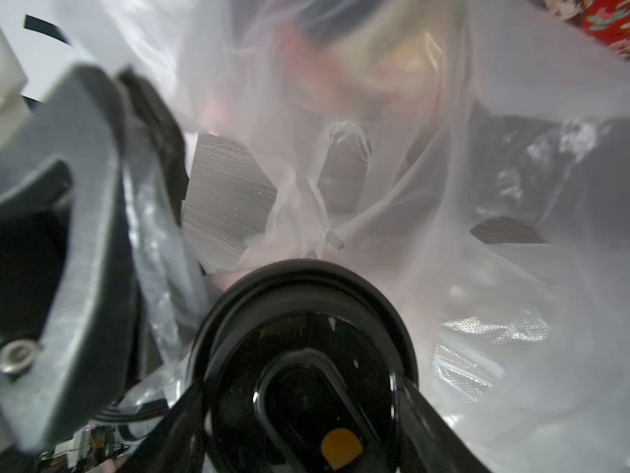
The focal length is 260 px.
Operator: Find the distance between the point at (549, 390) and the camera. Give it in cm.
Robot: 20.7 centimetres
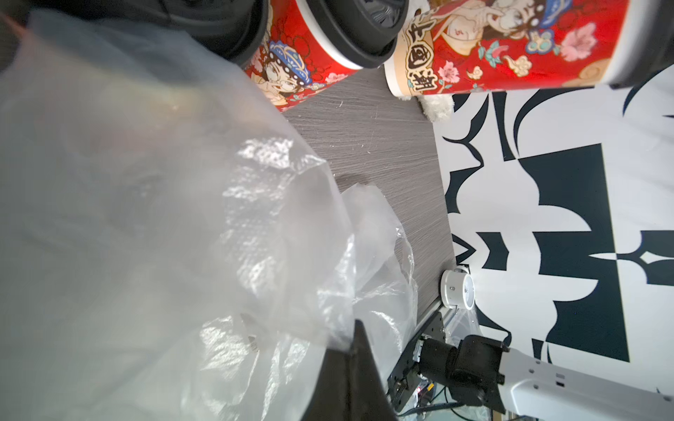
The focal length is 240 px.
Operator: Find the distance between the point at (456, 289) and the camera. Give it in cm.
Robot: 52.8 centimetres
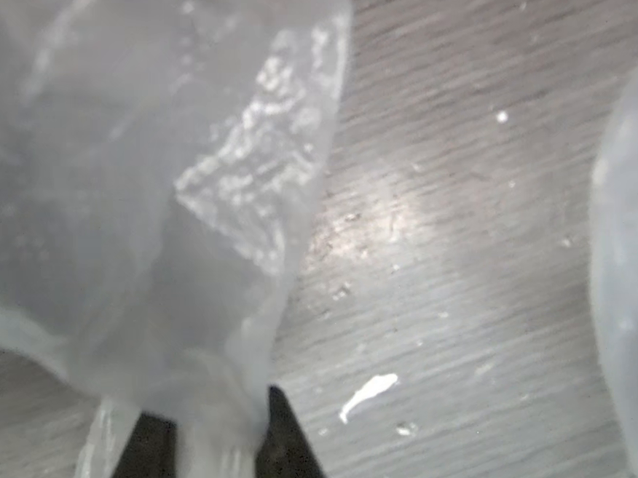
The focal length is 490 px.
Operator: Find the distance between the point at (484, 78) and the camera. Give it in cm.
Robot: 10.2 centimetres
